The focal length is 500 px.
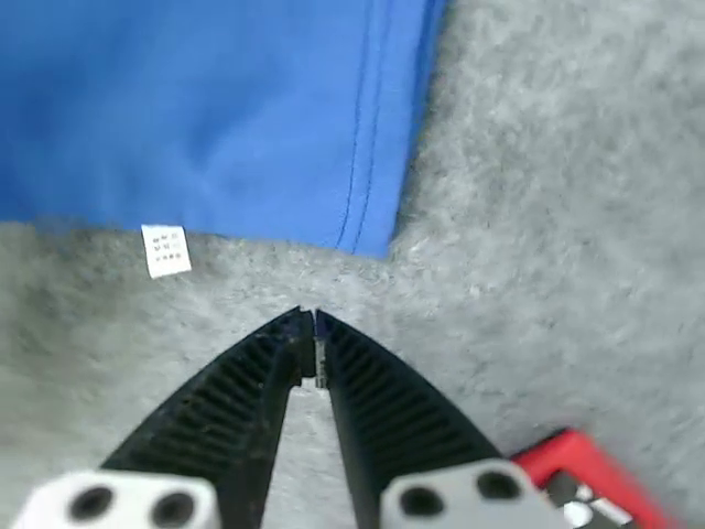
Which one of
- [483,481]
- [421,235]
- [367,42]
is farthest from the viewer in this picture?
[421,235]

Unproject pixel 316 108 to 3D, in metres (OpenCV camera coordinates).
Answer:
(-0.010, -0.049, 0.165)

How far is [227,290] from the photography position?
20.1 cm

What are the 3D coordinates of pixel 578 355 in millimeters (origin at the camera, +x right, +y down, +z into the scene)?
(96, 41, 208)

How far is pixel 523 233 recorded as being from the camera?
0.187m

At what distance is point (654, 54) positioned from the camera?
0.161 m

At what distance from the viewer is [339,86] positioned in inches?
6.34

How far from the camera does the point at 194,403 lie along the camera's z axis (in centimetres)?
9.7

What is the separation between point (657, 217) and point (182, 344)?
0.630 feet

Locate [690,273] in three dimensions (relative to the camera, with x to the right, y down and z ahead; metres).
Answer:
(0.131, 0.006, 0.191)

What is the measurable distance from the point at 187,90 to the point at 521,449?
0.205 m

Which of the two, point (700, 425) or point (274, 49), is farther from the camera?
point (700, 425)

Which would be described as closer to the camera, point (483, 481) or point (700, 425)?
point (483, 481)

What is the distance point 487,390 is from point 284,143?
0.135 metres

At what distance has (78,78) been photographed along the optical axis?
16.7cm

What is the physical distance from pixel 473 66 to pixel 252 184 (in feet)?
0.277

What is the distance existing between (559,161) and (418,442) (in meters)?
0.125

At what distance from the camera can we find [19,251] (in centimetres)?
19.7

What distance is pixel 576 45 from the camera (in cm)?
16.0

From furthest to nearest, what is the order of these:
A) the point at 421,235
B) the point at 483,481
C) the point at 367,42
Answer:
1. the point at 421,235
2. the point at 367,42
3. the point at 483,481

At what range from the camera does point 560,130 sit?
17.1 centimetres

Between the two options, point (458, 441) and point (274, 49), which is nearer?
point (458, 441)

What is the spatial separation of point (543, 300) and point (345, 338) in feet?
0.353
